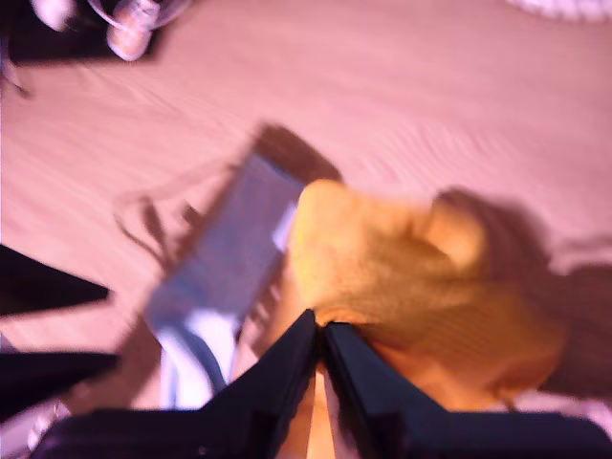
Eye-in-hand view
**Which of the surface at 532,404 or the surface at 297,309 is the shorter distance from the camera?**
the surface at 532,404

**Which of the surface at 232,321 or the surface at 381,404 is the shorter distance from the camera?**
the surface at 381,404

**Which of the surface at 360,96 or the surface at 352,368 is the shorter distance from the camera?**
the surface at 352,368

**Find the distance between the surface at 140,341 and the camera. Answer in cm.**
35.0cm

**What's the distance between the surface at 232,321 and the surface at 297,309 (cm)?**
5.1cm

**need distance the surface at 381,404 to the surface at 532,404
Answer in cm.**
17.6cm

